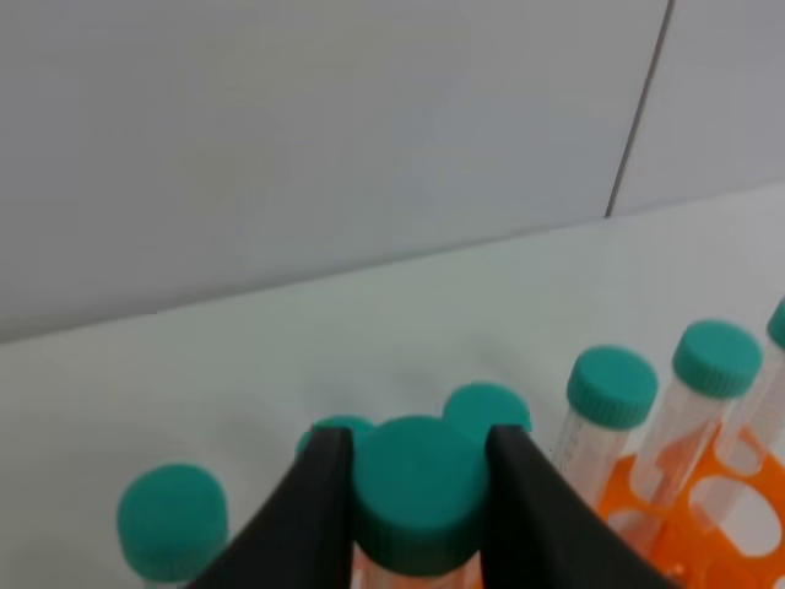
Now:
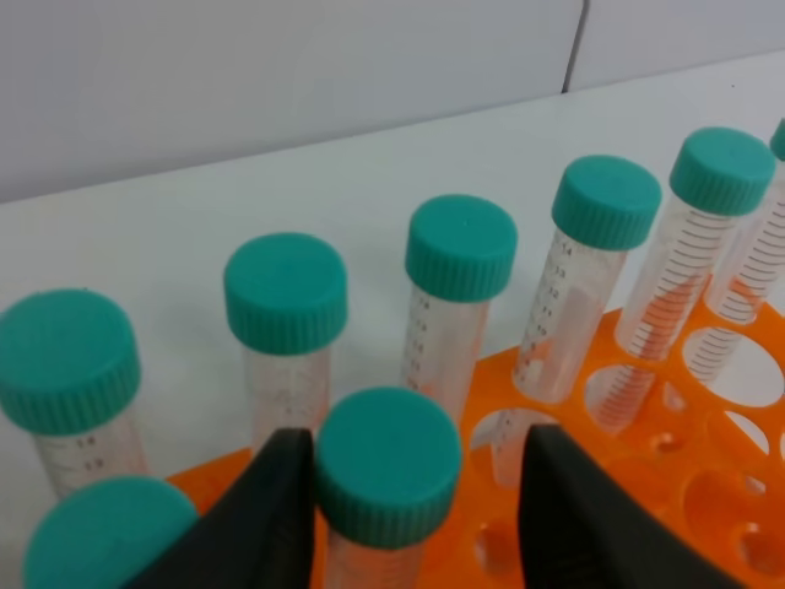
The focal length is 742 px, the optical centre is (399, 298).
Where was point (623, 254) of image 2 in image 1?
[625, 432]
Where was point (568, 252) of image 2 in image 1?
[579, 425]
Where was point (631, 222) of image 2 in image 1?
[630, 409]
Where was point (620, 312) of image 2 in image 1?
[634, 457]
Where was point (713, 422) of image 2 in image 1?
[712, 569]
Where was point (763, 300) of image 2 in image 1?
[768, 449]
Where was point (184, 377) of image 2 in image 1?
[248, 480]
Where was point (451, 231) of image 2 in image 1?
[478, 417]
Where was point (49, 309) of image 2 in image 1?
[164, 479]
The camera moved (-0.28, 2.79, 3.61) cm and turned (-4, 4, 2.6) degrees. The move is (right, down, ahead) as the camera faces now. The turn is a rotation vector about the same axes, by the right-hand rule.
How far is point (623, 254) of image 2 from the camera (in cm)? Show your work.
In image 1: (625, 432)
Lens distortion: small
Without the rotation = (625, 432) rotated by (4, -4, -2.6) degrees = (572, 368)
Shift in y = 368 − 254 = 114 px
Pixels from centre = 368 − 298 = 70 px
Depth = (focal length × move down − pixels from centre × move ahead) / shift = (742 × 2.79 − 70 × 3.61) / 114 = (2070.18 − 252.7) / 114 = 1817.48 / 114 = 15.9 cm
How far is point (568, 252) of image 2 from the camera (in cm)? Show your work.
In image 1: (579, 425)
Lens distortion: small
Without the rotation = (579, 425) rotated by (4, -4, -2.6) degrees = (528, 364)
Shift in y = 364 − 252 = 112 px
Pixels from centre = 364 − 298 = 66 px
Depth = (focal length × move down − pixels from centre × move ahead) / shift = (742 × 2.79 − 66 × 3.61) / 112 = (2070.18 − 238.26) / 112 = 1831.92 / 112 = 16.4 cm
